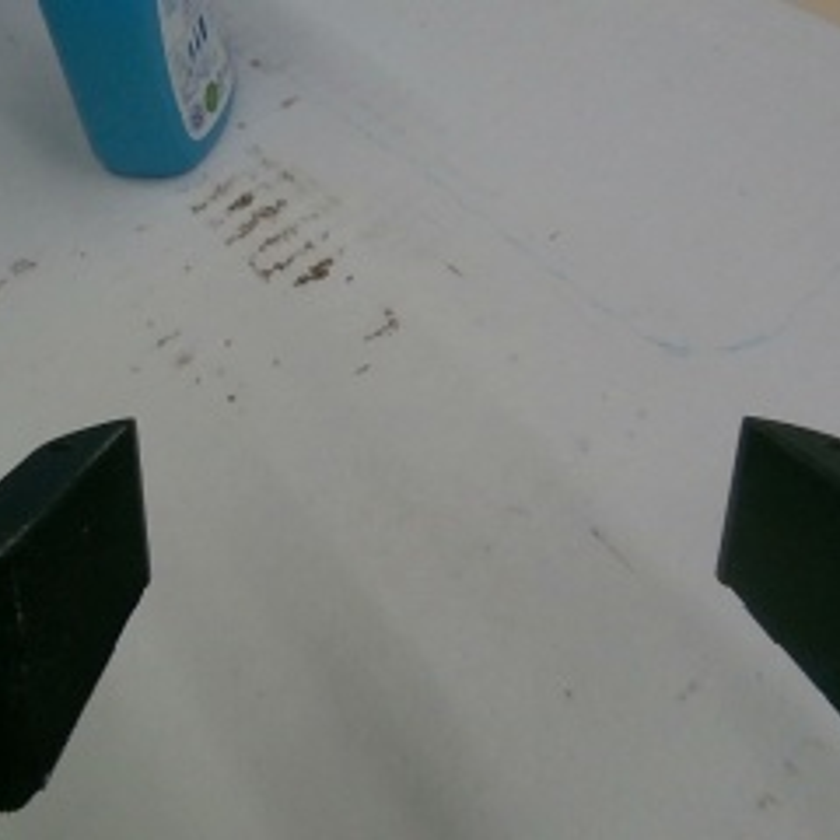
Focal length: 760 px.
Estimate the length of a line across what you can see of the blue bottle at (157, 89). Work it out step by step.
True size ≈ 6.0 cm
Opposite edges: (71, 89), (232, 89)
Size in pixels = 232 - 71 = 161 px
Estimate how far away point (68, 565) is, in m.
0.078
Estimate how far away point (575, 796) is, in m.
0.172
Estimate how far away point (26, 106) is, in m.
0.312
